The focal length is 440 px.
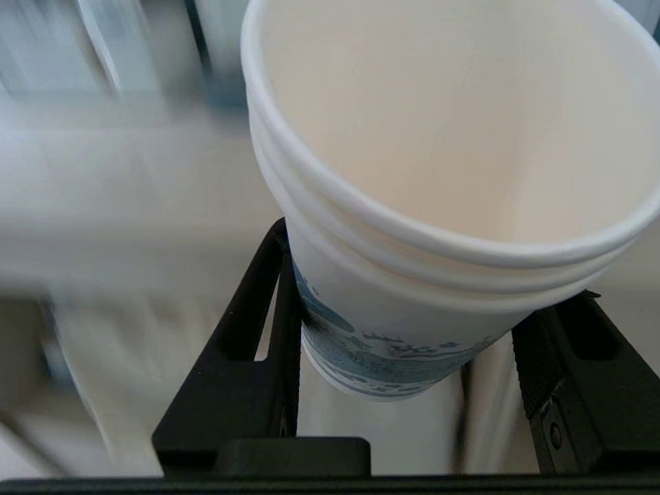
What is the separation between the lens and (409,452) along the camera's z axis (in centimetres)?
66.4

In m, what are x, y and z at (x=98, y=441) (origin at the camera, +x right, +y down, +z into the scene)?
(-0.404, 0.341, 0.816)

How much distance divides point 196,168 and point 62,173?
146 mm

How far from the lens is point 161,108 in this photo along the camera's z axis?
0.608 meters

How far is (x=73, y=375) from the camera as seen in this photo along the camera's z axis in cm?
78.9

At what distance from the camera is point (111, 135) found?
1.833 feet

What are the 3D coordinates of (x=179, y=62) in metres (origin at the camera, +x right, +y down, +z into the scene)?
(-0.209, -0.257, 0.641)

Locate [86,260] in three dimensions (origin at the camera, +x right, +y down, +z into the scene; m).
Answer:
(-0.239, 0.013, 0.460)

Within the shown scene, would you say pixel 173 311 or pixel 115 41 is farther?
pixel 173 311

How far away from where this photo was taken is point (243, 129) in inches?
21.12

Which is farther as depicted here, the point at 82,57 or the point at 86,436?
the point at 86,436

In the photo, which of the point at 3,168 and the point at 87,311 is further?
the point at 87,311

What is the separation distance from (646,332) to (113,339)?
758 millimetres

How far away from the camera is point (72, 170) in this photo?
0.495 metres

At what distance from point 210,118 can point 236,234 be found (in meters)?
0.249

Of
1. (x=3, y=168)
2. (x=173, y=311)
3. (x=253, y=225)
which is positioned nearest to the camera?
(x=253, y=225)

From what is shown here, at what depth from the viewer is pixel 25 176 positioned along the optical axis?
0.497 m

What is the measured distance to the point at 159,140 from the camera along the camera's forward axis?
1.748 ft

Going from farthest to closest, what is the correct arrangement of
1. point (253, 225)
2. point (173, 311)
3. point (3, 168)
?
point (173, 311) > point (3, 168) > point (253, 225)

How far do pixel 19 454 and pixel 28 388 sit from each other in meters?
0.149

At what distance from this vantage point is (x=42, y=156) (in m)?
0.529

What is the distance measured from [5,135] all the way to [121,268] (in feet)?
0.944

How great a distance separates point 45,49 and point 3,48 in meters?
0.058
